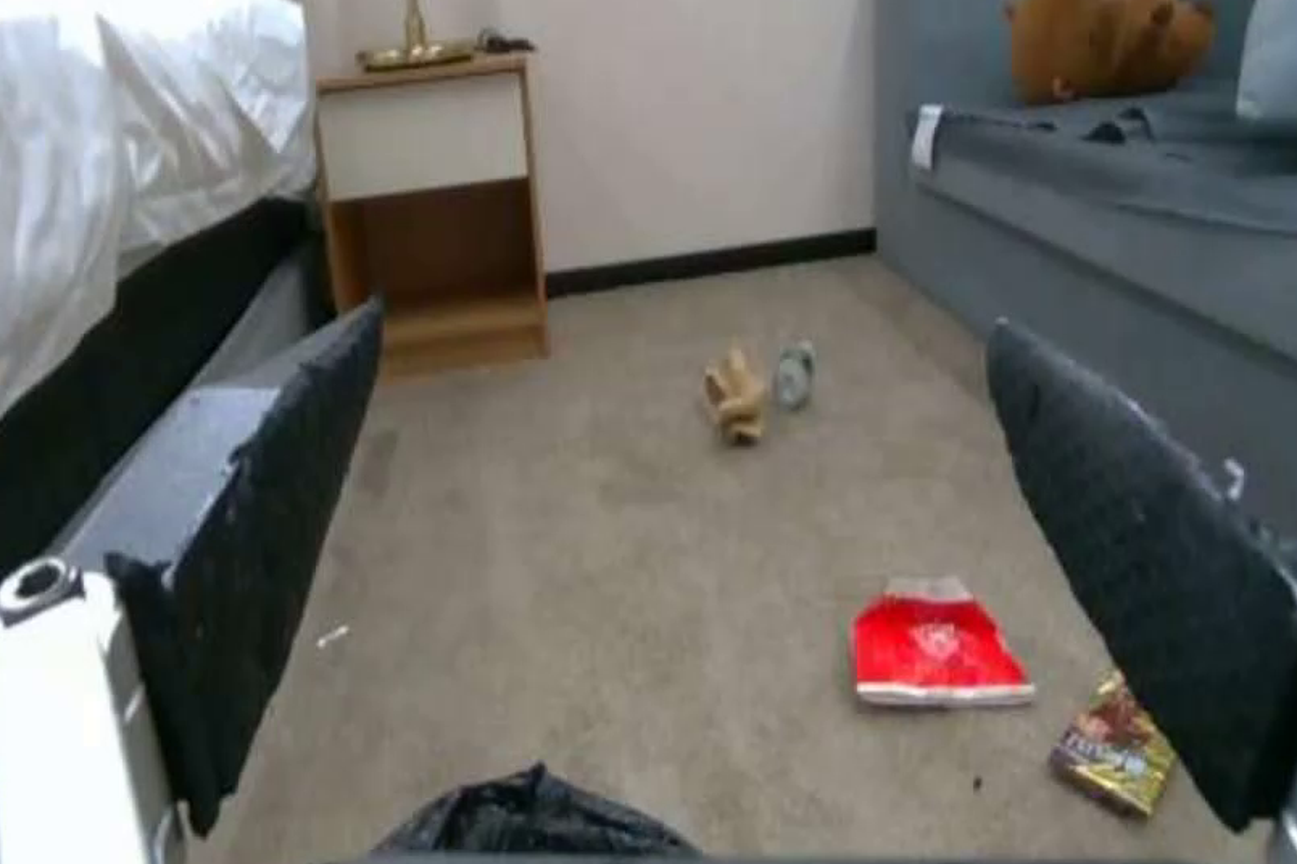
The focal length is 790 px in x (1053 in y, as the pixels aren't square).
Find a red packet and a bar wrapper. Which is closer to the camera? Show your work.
Red packet: pixel (936, 653), depth ≈ 77.3 cm
Bar wrapper: pixel (1115, 748), depth ≈ 68.9 cm
Depths: 68.9 < 77.3
Answer: bar wrapper
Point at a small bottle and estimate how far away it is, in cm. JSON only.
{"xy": [796, 374], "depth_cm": 130.3}
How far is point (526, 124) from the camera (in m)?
1.482
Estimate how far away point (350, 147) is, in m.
1.436
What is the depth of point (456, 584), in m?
0.992
